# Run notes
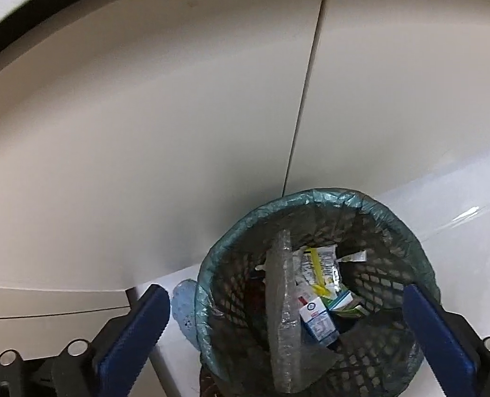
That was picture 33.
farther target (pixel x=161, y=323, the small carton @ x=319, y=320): The small carton @ x=319, y=320.
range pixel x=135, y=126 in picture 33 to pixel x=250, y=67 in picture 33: 69 millimetres.
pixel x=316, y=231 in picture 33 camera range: 401 millimetres.
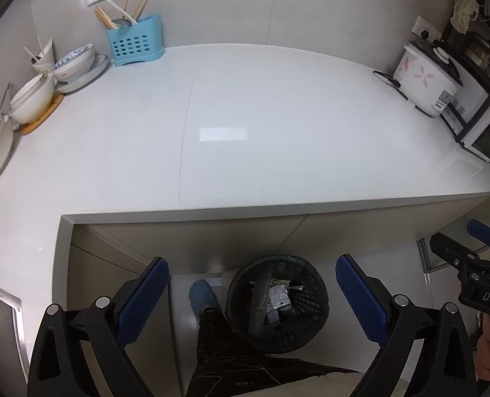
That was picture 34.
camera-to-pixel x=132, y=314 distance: 68 millimetres.
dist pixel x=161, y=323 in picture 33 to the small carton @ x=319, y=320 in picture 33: 397 millimetres.
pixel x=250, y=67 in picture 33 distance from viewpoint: 137 millimetres.
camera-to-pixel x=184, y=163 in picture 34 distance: 283 millimetres.
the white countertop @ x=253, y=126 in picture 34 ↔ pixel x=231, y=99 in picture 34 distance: 86 millimetres.
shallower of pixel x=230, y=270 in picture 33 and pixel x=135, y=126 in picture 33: Pixel x=135, y=126 in picture 33.
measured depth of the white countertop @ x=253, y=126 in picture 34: 328 millimetres.
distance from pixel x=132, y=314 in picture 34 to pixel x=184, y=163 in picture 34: 240 millimetres.
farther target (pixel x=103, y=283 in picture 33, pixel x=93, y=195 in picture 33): Pixel x=103, y=283 in picture 33.
